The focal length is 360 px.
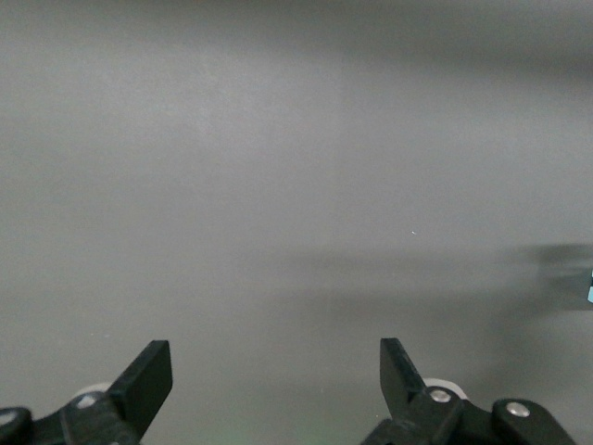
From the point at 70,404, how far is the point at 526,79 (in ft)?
2.250

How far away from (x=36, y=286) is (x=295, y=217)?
44.5cm

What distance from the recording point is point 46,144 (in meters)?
0.553

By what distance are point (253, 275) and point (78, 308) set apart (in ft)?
0.987

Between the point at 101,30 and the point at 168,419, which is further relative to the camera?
the point at 168,419

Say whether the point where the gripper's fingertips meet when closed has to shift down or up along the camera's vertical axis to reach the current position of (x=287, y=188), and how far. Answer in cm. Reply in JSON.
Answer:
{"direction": "up", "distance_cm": 12.3}

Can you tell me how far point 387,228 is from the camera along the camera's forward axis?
594 millimetres

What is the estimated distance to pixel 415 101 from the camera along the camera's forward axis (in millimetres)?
561

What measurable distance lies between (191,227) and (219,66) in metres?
0.254

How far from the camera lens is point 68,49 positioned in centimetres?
53.1

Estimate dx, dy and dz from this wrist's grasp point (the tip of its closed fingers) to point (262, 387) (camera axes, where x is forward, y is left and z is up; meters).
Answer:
(0.471, 0.055, -0.225)

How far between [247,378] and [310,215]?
1.017 ft

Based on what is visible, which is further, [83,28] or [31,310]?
[31,310]

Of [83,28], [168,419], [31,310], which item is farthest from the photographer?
[168,419]

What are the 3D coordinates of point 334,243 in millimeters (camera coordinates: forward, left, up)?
(595, -57, -28)

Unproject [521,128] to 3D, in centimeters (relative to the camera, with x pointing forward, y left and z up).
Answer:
(57.4, -35.7, 15.8)

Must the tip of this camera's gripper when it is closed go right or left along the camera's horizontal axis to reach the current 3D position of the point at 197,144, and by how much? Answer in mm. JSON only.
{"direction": "left", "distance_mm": 149}

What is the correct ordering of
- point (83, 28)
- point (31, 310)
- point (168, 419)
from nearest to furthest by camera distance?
point (83, 28) → point (31, 310) → point (168, 419)

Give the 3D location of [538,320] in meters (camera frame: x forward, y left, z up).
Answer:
(0.631, -0.425, -0.166)

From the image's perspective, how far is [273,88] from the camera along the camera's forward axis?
551mm

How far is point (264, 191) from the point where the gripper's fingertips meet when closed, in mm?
432

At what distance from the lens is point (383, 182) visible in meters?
0.581

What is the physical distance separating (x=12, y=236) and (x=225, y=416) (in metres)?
0.469

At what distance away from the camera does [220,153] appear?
56.5 centimetres

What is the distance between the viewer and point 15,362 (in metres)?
0.612

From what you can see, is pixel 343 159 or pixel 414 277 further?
pixel 414 277

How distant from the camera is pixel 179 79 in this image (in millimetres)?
544
